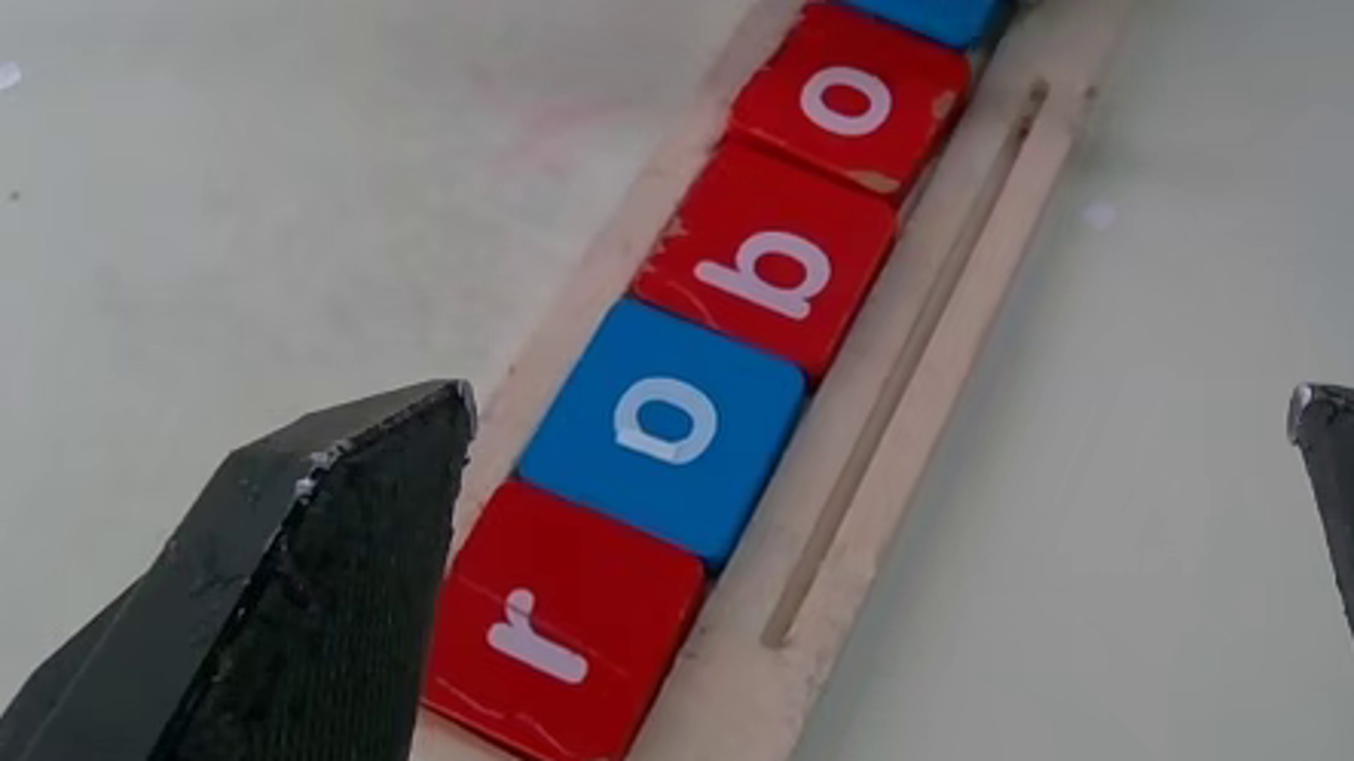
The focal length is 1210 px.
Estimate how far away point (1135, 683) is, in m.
0.162
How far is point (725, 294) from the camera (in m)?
0.176
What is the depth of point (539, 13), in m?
0.214
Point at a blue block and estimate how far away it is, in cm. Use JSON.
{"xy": [664, 435], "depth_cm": 16.6}
